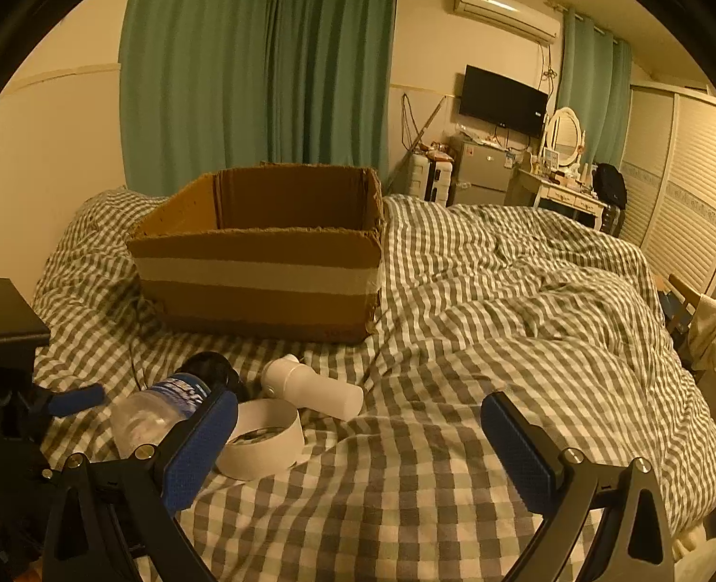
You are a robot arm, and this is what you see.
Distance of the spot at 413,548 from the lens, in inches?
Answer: 3.6 in
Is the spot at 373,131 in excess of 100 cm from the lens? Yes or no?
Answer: yes
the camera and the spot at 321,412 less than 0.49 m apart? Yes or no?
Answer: yes
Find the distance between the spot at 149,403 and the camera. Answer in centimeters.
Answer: 15.8 cm
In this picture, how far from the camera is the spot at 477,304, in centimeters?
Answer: 36.3 cm
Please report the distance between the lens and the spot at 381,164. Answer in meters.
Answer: 2.158 m
